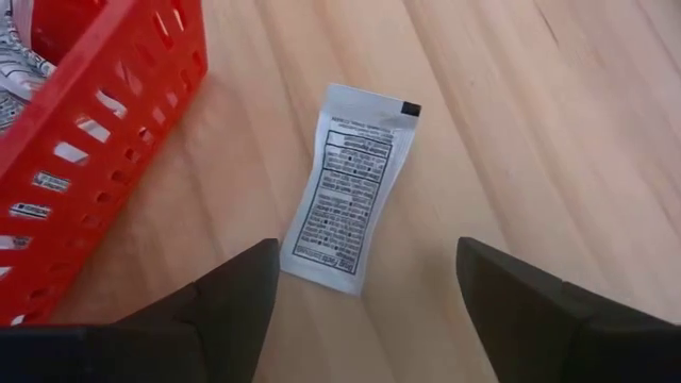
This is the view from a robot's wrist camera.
Along the tool's pointing axis, how far past the tip is the white packet @ [349, 192] in metres? Tell me briefly. -> 0.012 meters or so.
To aim at the red basket @ [86, 127], where should the TCP go, across and up or down in metres? Tell me briefly. -> 0.064 meters to the left and 0.043 meters up should do it.
What side-to-side motion aligns the claw with the white packet @ [349, 192] in metres? Tell me briefly. -> It's 0.007 meters to the left.
